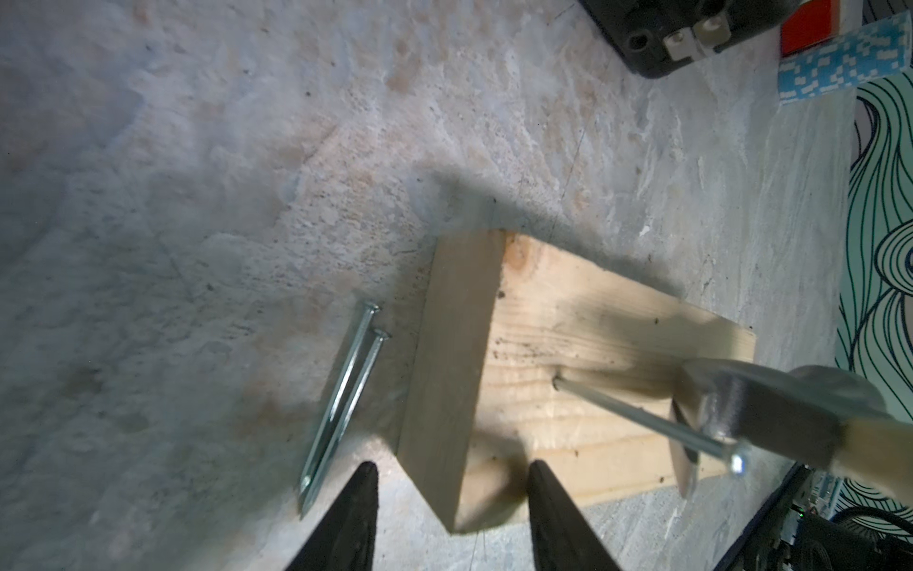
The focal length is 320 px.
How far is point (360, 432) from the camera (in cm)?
10.8
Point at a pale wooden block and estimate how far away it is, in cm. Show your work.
Location: (528, 314)
Opposite edges: (504, 521), (607, 271)
Size in the image = sqrt((607 - 504)^2 + (521 - 271)^2) = 270 px
Physical size: about 8.0 cm
Depth = focal length * physical size / size in the image = 320 * 8.0 / 270 = 9.5 cm
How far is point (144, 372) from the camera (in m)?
0.080
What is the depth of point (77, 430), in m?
0.074
